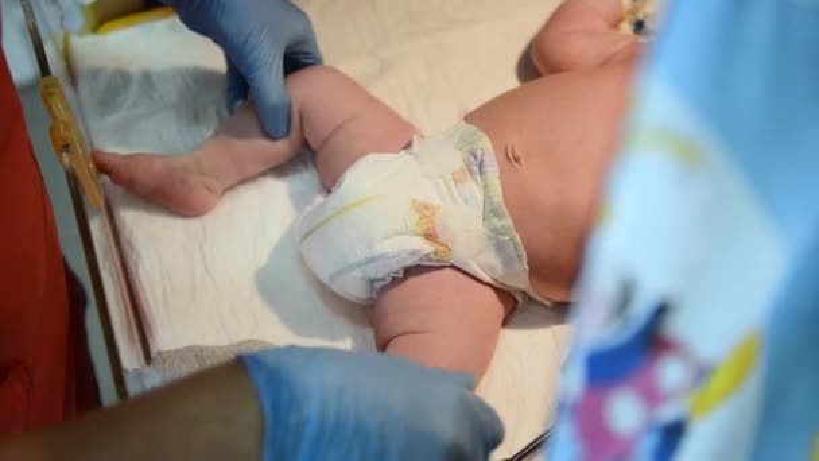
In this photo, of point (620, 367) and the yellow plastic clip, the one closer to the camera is point (620, 367).
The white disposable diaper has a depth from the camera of 736 mm.
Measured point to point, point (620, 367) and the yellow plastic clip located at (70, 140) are 438 mm apart.
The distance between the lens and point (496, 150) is 760 mm.
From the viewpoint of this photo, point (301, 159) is 824 mm away.
